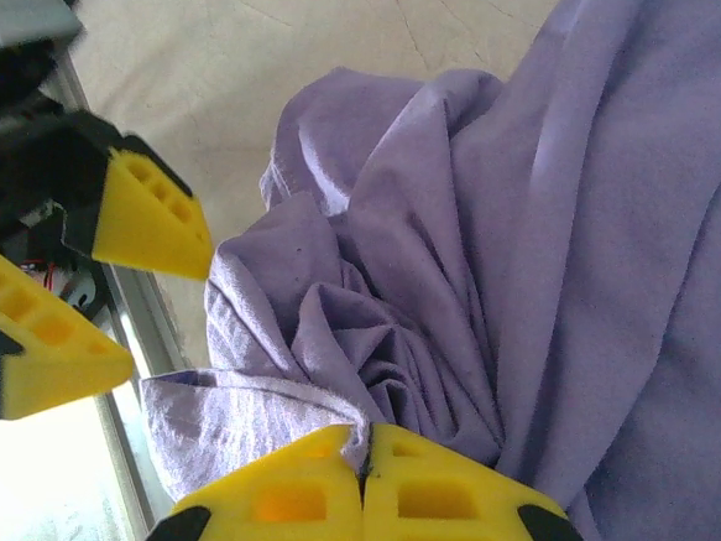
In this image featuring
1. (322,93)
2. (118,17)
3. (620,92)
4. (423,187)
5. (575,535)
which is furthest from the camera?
(118,17)

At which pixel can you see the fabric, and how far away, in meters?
[484, 256], 0.175 meters

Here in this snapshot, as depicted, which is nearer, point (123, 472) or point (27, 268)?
point (123, 472)

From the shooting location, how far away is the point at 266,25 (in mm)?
320

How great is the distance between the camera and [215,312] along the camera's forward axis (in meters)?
0.188

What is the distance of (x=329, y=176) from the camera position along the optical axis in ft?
0.742

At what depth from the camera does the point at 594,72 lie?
0.156m

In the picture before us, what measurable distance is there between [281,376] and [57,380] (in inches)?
2.74

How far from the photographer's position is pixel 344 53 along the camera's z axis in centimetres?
28.1

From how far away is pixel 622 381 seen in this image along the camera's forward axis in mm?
143

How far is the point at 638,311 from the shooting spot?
0.147m

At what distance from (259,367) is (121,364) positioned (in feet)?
0.153

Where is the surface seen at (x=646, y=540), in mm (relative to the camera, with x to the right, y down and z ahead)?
(80, 76, 136)

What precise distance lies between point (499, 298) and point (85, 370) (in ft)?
0.454

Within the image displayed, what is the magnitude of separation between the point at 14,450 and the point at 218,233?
10.08 inches

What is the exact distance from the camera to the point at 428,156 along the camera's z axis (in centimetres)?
18.8

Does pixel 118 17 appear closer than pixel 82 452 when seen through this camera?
No

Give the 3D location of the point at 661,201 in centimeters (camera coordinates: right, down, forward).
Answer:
(9.0, -2.1, 14.5)
